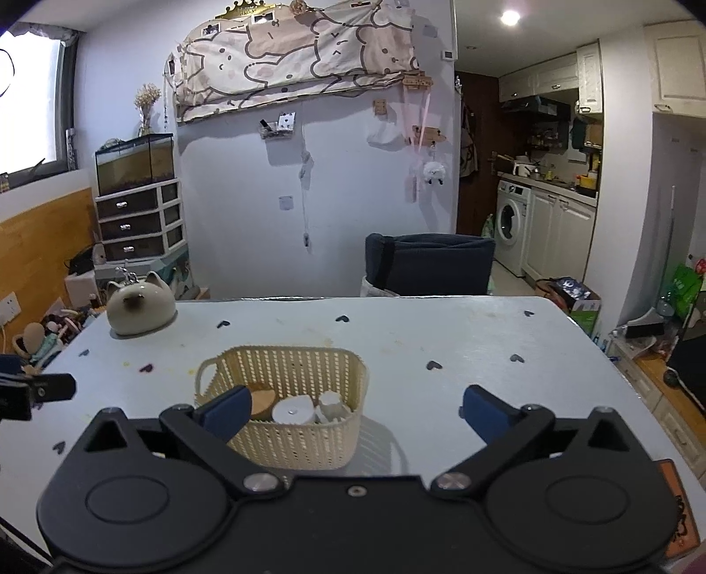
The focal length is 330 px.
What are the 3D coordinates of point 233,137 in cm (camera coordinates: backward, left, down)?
(-109.0, 49.4, -66.1)

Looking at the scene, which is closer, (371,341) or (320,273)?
(371,341)

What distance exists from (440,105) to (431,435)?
1.137m

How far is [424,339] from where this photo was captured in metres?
0.602

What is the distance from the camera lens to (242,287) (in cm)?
138.2

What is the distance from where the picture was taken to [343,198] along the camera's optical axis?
4.008 feet

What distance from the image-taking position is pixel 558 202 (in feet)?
6.371

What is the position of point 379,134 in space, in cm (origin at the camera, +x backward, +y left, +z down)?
(-110.2, -7.1, -64.0)

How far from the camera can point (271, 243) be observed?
1297 millimetres

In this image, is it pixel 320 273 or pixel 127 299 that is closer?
pixel 127 299

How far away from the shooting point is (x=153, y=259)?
3.441ft

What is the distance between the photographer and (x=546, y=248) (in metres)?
2.167

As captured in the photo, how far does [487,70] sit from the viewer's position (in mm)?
2351

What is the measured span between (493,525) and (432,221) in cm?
130.7

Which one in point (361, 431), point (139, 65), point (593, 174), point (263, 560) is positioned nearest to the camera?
point (263, 560)

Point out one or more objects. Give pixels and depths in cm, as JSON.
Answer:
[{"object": "dark blue upholstered chair", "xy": [430, 264], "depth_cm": 87.4}, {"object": "round white plastic case", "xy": [294, 411], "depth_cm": 37.9}]

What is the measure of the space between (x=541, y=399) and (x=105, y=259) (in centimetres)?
156.3

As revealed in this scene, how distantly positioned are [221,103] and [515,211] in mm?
2475
